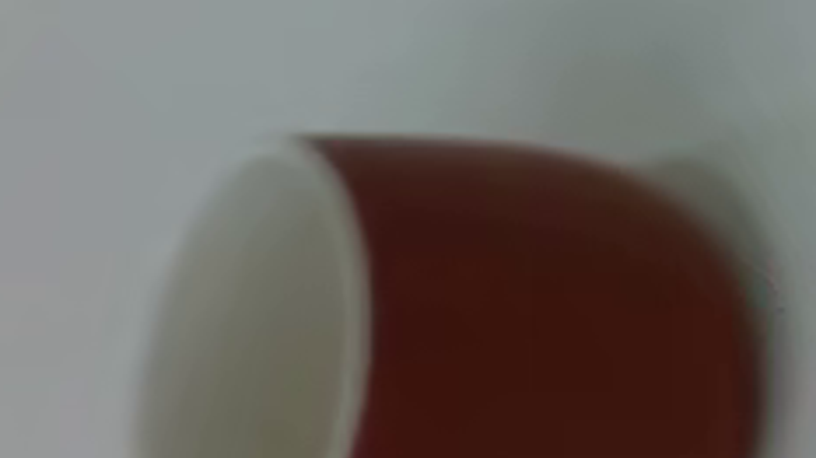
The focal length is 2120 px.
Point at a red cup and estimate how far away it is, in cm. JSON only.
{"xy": [457, 372], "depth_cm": 34.0}
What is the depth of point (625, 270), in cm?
36.9
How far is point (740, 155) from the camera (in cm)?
40.5
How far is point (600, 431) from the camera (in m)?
0.358
